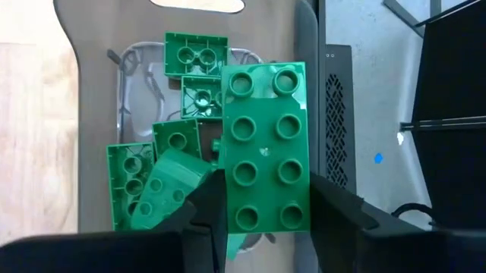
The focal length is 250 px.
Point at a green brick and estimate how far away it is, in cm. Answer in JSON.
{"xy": [201, 94], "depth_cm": 18.3}
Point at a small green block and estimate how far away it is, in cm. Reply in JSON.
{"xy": [194, 52], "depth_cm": 18.3}
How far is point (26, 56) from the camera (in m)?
0.185
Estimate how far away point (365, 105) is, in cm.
121.2
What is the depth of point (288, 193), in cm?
9.1
